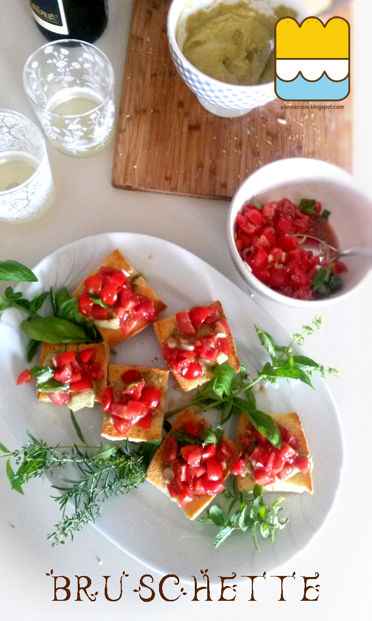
Input: Say the depth of the green herb sprig at (241,385). [mm] No need to be exact. Digits only.
Output: 585
Input: The clear glass tumbler at (71,95) vs the bruschetta at (192,463), which is nearer the lens?
Output: bruschetta
Input: what depth is the toasted bread slice at (158,462) at
[mm] No need to be exact. Digits only.
Output: 568
Input: Compute the depth of the surface at (286,25) in camera coordinates. [mm] No need to be exact. Digits only.
Output: 573
Input: The surface at (122,151) — depth in mm? No need to be exact. Digits only.
Output: 629
